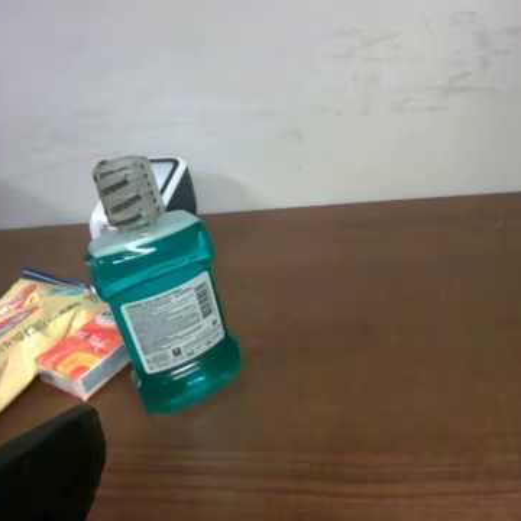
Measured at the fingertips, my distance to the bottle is 22 cm.
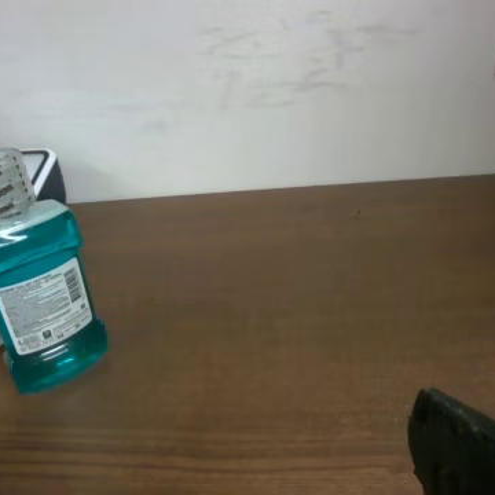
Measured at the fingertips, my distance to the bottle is 22 cm.
